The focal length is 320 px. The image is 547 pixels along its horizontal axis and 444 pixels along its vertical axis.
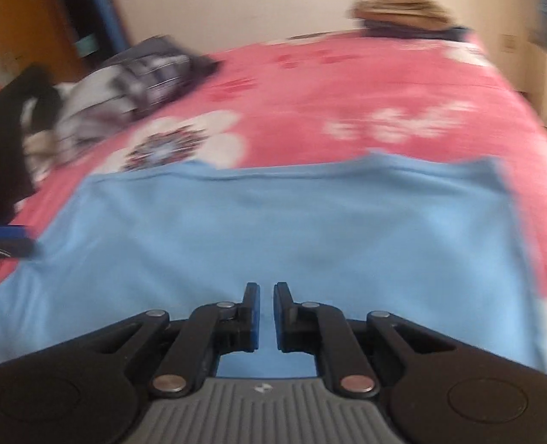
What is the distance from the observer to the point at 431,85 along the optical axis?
13.64 inches

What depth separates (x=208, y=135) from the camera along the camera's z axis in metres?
0.378

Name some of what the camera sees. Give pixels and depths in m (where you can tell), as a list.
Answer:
- pink flowered bedcover (343, 93): 0.376 m
- wooden cabinet (22, 7)
- light blue garment (279, 229): 0.218 m

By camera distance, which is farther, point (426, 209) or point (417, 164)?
point (417, 164)

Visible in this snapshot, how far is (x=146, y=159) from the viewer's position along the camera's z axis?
376 millimetres

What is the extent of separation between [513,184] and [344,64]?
0.363 metres

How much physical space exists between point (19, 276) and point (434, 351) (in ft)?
1.210

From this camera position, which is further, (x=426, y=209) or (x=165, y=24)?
(x=165, y=24)

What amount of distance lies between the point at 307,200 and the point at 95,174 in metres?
0.295

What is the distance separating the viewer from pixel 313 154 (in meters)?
0.285

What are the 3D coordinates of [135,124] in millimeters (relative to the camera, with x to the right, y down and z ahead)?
(-237, -168, 493)

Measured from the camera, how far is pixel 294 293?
17.8cm

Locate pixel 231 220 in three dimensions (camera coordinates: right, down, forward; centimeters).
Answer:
(-3.1, -0.1, 24.0)

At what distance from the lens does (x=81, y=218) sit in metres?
0.303

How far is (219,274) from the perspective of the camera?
0.203m

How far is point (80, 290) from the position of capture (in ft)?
0.740

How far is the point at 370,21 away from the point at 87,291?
2.289 feet

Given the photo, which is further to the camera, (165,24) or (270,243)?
(165,24)
